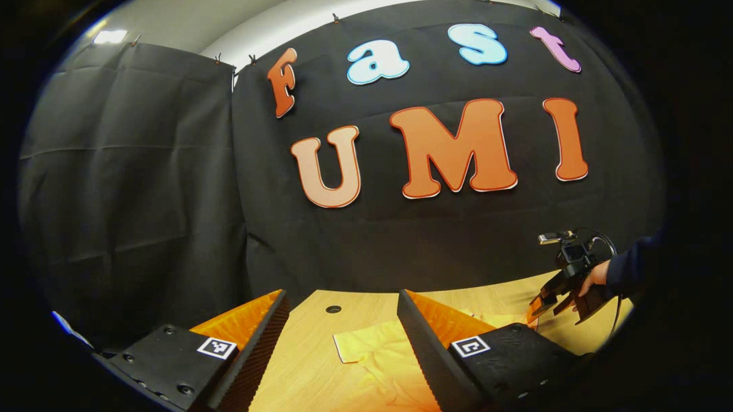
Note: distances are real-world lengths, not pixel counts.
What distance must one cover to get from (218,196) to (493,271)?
3.805 ft

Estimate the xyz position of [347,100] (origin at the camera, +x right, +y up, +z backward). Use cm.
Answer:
(-6.3, 46.2, -74.6)

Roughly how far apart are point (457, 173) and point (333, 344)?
0.679 metres

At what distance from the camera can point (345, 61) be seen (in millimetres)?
718

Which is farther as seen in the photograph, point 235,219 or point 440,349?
point 235,219

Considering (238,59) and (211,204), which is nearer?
(211,204)

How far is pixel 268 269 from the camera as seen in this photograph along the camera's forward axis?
2.862 ft

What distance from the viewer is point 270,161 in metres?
0.887

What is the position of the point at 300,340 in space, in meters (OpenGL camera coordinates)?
(-0.170, -0.437, -0.483)

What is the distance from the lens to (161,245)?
0.504m

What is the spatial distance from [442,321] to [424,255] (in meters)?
0.685

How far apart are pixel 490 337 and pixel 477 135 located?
69.4 cm

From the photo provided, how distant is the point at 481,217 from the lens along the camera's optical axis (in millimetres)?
662

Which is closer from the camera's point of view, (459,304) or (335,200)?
(459,304)

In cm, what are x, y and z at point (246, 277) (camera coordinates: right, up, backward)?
(-53.3, -37.6, -83.4)

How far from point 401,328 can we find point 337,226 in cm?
49.8

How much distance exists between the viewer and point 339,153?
78.6 centimetres

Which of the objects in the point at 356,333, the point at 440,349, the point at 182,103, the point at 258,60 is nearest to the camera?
the point at 440,349

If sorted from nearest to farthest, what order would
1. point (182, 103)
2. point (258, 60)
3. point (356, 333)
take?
point (356, 333), point (182, 103), point (258, 60)

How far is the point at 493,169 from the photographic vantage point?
2.006 feet

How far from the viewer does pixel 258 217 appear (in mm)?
881

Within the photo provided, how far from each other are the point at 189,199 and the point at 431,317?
2.999 ft

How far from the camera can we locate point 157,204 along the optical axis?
0.514 metres
